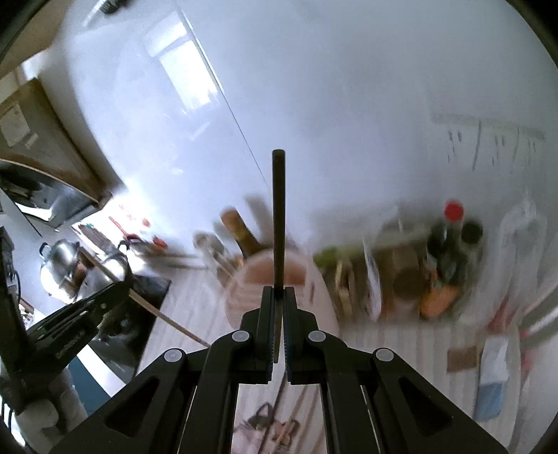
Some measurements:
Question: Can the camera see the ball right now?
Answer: No

Question: Locate any holder and estimate the distance from the camera (inches).
Answer: (258, 276), 12.8 inches

Question: The surface at (148, 184) and the surface at (340, 267): which of them is farther from the lens?
Answer: It would be the surface at (148, 184).

Question: Between the surface at (220, 132) and the surface at (451, 316), what's the distance?
Answer: I get 22.4 inches.

